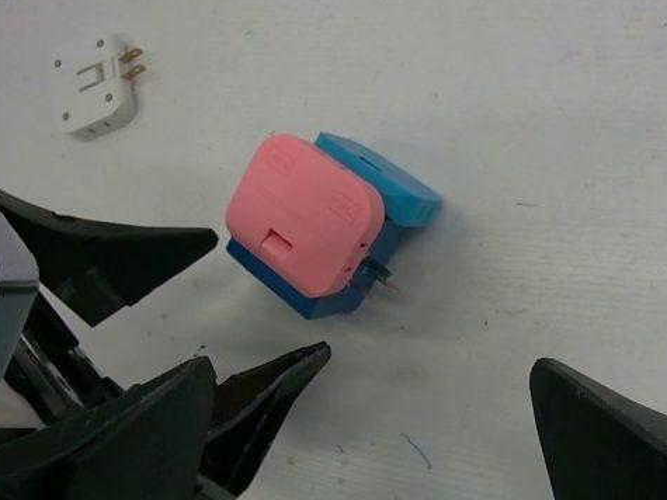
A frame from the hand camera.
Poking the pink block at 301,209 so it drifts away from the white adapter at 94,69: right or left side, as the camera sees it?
left
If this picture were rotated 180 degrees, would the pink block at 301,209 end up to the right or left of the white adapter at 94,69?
left
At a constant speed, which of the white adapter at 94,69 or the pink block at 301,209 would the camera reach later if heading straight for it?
the white adapter
